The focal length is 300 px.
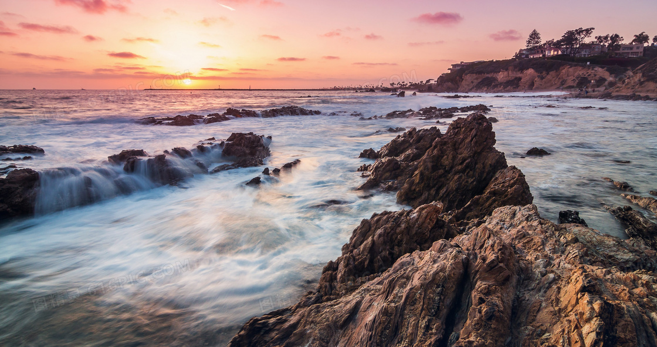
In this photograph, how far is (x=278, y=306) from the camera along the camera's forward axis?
485 cm

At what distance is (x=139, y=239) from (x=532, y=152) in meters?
15.1

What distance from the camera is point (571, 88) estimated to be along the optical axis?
71188 mm

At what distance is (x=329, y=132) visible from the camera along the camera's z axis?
24.1m

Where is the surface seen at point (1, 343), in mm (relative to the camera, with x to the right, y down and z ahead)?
(-4691, 2440, 4324)

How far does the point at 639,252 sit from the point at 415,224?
2.67m

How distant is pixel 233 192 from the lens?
406 inches

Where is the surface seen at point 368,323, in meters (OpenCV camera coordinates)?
(0.39, 1.44, 2.90)

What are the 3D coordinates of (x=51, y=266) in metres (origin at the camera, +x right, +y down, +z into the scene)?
(-5.89, 1.99, 6.42)

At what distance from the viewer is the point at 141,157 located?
11.8m

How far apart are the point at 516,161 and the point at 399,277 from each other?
37.4 ft

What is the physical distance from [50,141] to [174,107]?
108 feet

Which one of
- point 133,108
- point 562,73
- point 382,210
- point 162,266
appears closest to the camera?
point 162,266

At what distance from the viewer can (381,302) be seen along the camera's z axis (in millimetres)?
3057

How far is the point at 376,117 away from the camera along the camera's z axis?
32.5 metres

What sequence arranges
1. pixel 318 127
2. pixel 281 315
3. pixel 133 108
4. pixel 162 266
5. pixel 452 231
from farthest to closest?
pixel 133 108 → pixel 318 127 → pixel 162 266 → pixel 452 231 → pixel 281 315

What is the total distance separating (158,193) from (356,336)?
32.3ft

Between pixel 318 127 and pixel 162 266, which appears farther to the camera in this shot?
pixel 318 127

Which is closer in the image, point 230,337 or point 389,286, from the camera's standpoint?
point 389,286

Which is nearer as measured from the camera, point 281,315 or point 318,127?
point 281,315

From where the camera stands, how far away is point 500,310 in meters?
2.54

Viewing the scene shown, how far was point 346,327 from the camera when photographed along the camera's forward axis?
3105 millimetres

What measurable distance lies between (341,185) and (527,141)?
1261cm
